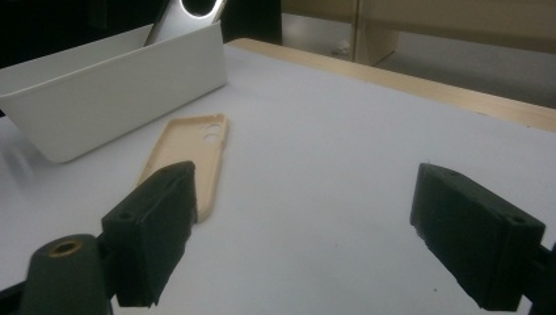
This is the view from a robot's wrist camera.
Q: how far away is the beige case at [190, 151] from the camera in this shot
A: Approximately 333 millimetres.
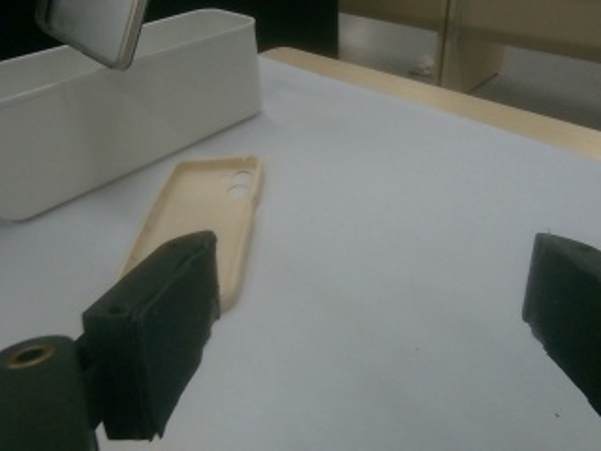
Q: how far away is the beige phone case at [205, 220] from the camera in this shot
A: Approximately 326 millimetres.
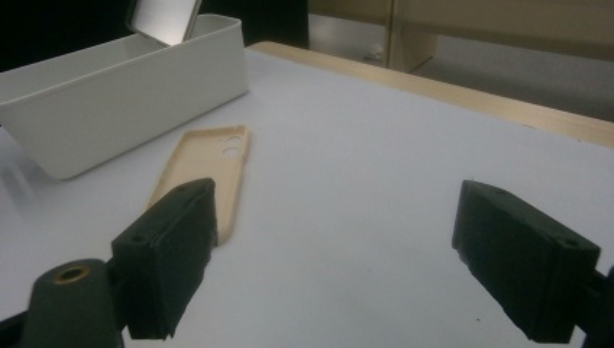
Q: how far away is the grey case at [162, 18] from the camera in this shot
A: Approximately 381 millimetres.
